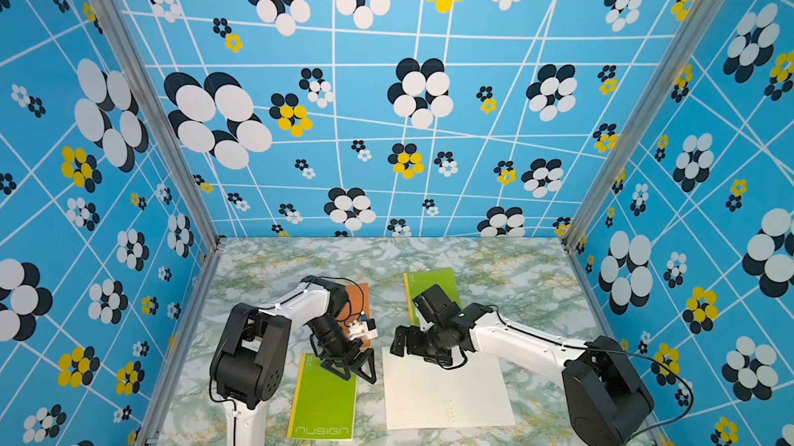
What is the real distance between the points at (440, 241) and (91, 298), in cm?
94.1
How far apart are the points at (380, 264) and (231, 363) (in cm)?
68.1
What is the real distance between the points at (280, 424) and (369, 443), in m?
0.209
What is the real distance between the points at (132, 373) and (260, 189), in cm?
59.3
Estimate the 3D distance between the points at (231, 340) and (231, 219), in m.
0.753
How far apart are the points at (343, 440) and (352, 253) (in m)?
0.569
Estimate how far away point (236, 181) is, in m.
1.097
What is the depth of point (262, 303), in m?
1.075
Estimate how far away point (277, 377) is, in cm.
57.2
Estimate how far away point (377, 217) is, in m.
1.210
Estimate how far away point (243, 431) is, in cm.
58.4
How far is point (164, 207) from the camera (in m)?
0.999
